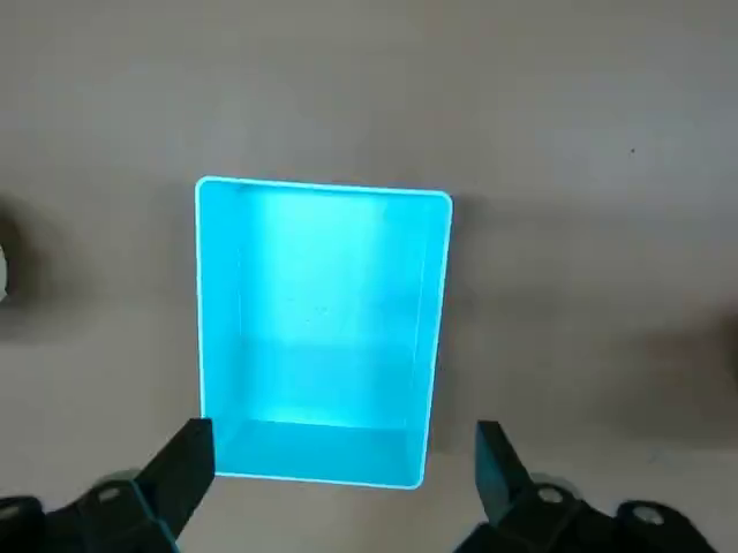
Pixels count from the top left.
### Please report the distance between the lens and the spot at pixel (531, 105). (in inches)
19.1 inches.

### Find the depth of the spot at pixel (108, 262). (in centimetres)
54.2 centimetres.

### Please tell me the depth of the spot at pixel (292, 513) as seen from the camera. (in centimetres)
61.5 centimetres.

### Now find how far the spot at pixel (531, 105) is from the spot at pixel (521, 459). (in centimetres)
43.8 centimetres.

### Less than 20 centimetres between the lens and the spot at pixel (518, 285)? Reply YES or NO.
NO.

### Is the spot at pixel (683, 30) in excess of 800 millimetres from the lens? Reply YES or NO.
NO.

